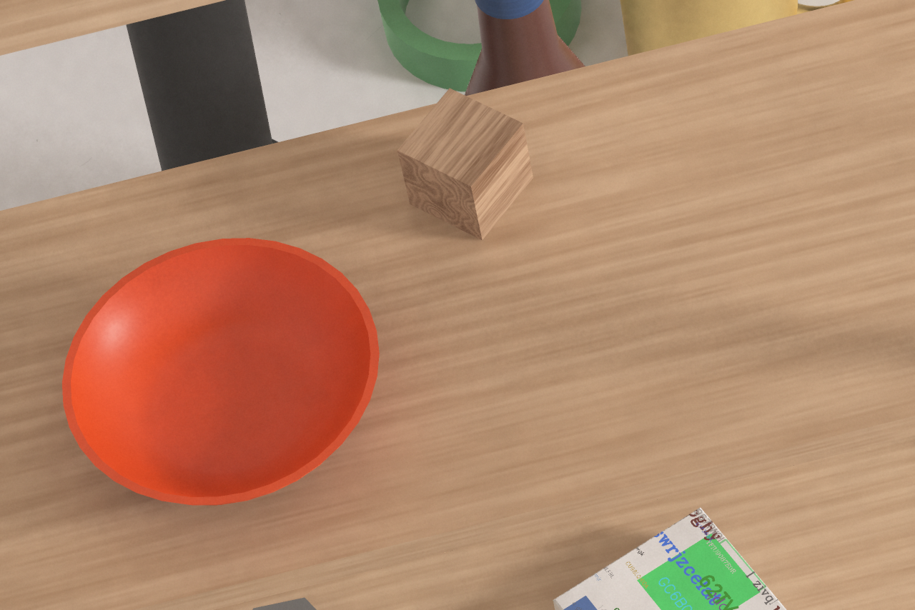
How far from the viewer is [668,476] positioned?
3.894 ft

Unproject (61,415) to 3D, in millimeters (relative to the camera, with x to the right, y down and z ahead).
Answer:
(-137, 38, 1233)

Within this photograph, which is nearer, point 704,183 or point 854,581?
point 704,183

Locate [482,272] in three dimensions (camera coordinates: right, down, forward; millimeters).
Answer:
(9, -11, 1245)

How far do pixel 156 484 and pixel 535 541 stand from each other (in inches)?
14.21

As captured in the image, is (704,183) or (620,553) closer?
(704,183)

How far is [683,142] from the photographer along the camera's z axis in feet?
4.155

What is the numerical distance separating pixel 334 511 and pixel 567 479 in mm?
79

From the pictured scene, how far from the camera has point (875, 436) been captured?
1.193 m

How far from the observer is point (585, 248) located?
1245mm

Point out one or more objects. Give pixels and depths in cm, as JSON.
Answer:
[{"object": "cube", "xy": [465, 163], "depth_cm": 123.3}]

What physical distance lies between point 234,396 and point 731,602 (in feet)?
1.053

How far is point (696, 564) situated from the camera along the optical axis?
4.851ft

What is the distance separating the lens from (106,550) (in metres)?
1.199

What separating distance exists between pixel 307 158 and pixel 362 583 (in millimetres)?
298

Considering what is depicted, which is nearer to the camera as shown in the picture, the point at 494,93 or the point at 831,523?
the point at 494,93

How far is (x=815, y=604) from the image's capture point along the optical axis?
1.492 meters

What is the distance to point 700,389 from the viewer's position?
1.205 m
